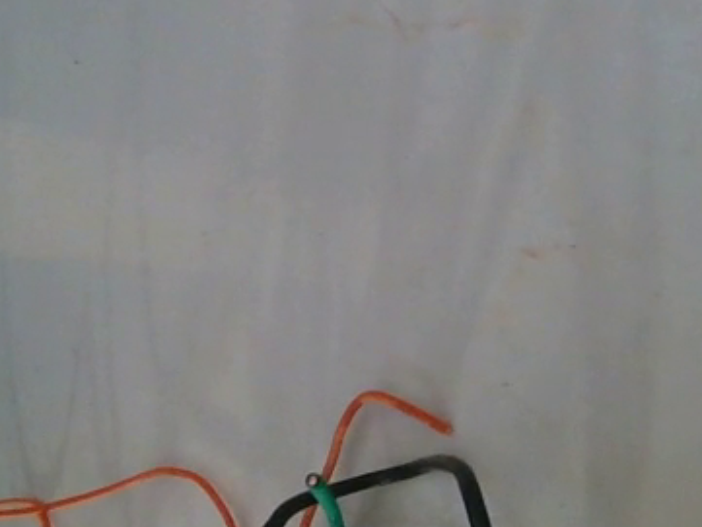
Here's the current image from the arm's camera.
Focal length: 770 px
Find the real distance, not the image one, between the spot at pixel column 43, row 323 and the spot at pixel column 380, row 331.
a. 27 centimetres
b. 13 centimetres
b. 13 centimetres
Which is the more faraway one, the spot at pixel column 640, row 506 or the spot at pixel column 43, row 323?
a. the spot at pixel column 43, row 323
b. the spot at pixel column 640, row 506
a. the spot at pixel column 43, row 323
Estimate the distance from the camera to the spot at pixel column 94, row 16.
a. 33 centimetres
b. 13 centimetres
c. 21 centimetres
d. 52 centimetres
c. 21 centimetres
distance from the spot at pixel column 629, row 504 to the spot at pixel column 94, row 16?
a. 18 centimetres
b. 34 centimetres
a. 18 centimetres
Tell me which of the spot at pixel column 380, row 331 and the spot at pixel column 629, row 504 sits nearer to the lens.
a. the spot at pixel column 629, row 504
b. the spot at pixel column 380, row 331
a. the spot at pixel column 629, row 504
